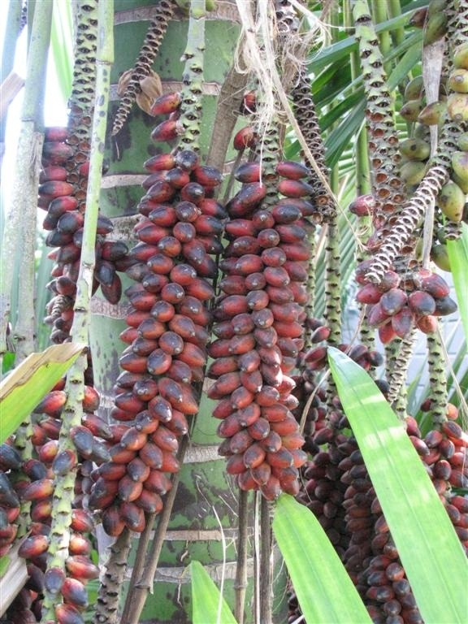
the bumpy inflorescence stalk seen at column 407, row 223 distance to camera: 1.160 m.
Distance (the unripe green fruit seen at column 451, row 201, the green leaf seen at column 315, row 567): 0.391 m.
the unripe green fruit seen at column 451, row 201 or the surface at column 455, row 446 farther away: The surface at column 455, row 446.
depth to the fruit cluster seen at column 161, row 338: 1.192 m.
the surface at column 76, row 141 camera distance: 1.302 m.
